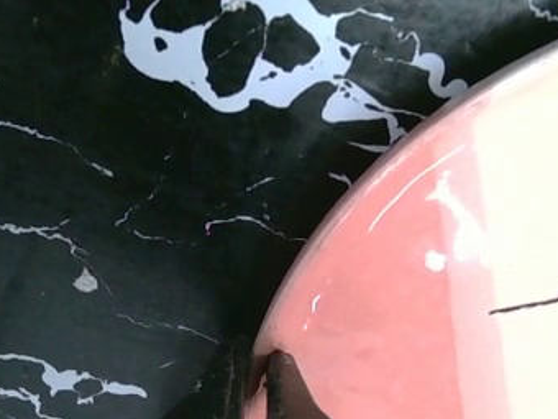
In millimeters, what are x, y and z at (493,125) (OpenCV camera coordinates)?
(41, -16, 126)

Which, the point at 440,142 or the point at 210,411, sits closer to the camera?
the point at 210,411

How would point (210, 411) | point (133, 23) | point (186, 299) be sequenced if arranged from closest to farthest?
point (210, 411) → point (133, 23) → point (186, 299)

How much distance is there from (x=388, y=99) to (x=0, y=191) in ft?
0.272

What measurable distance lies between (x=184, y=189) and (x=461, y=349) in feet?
0.242

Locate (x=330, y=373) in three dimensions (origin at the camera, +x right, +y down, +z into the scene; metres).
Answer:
(0.012, 0.039, 0.149)

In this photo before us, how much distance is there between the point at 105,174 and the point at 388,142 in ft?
0.194

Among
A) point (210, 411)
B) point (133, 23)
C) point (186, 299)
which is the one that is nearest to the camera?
point (210, 411)

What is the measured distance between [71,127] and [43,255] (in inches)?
1.24

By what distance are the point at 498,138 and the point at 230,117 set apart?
0.173 ft

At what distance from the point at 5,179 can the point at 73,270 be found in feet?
0.081

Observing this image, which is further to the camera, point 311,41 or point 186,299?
point 186,299

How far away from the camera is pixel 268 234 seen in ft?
0.467

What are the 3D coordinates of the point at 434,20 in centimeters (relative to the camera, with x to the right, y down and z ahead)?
(2.9, -3.5, 12.5)

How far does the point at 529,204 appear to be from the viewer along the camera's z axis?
0.438 ft

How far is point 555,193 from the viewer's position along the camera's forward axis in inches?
5.23

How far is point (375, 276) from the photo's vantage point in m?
0.139

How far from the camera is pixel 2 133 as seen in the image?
0.428ft

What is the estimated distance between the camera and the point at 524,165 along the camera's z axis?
13.0cm

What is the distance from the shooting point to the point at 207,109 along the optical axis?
0.130 meters

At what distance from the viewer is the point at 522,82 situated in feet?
0.403

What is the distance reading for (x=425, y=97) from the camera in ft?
0.429

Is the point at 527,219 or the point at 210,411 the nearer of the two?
the point at 210,411
